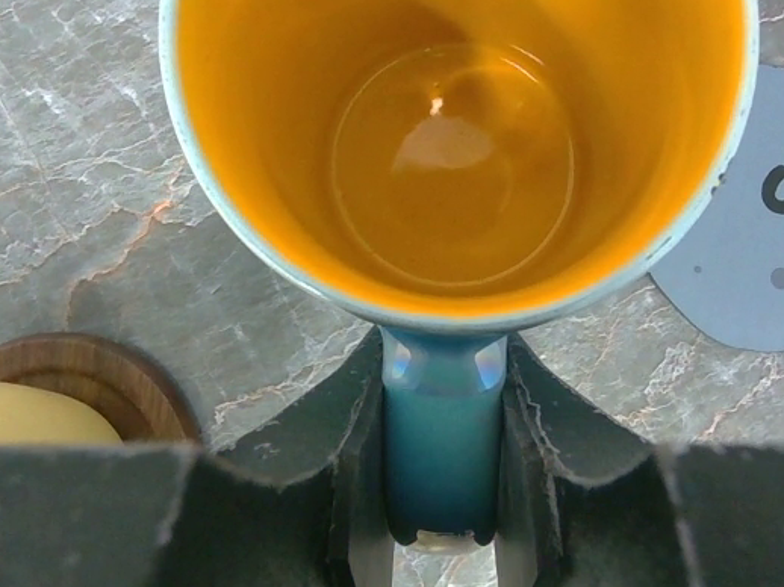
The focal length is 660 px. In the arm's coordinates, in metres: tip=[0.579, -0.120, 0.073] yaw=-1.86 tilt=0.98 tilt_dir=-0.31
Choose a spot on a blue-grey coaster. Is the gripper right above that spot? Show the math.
Blue-grey coaster: pixel (777, 260)
Where the gripper would land: (443, 328)
Error right in the picture ~ 0.106 m
Error up in the picture ~ 0.020 m
Picture right, in the arm's axes = (cos(yaw), sin(yaw)) = (cos(-1.86), sin(-1.86)) = (-0.285, -0.958)
Picture up, in the arm's axes = (-sin(yaw), cos(yaw)) = (0.958, -0.285)
Move = error right * picture right + error up * picture up = 0.106 * (-0.285, -0.958) + 0.020 * (0.958, -0.285) = (-0.011, -0.107) m
New position = tip + move = (0.579, -0.120) + (-0.011, -0.107) = (0.568, -0.227) m
Length of the move = sqrt((-0.011)**2 + (-0.107)**2) = 0.108 m
Lined up (within 0.02 m)? 0.108 >= 0.02, so no
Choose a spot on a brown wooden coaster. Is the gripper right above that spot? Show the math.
Brown wooden coaster: pixel (77, 365)
Where the gripper would land: (443, 328)
Error right in the picture ~ -0.110 m
Error up in the picture ~ -0.012 m
Picture right, in the arm's axes = (cos(yaw), sin(yaw)) = (cos(-1.86), sin(-1.86)) = (-0.285, -0.958)
Picture up, in the arm's axes = (-sin(yaw), cos(yaw)) = (0.958, -0.285)
Move = error right * picture right + error up * picture up = -0.110 * (-0.285, -0.958) + (-0.012) * (0.958, -0.285) = (0.020, 0.109) m
New position = tip + move = (0.579, -0.120) + (0.020, 0.109) = (0.599, -0.011) m
Length of the move = sqrt(0.020**2 + 0.109**2) = 0.111 m
Lined up (within 0.02 m)? 0.111 >= 0.02, so no
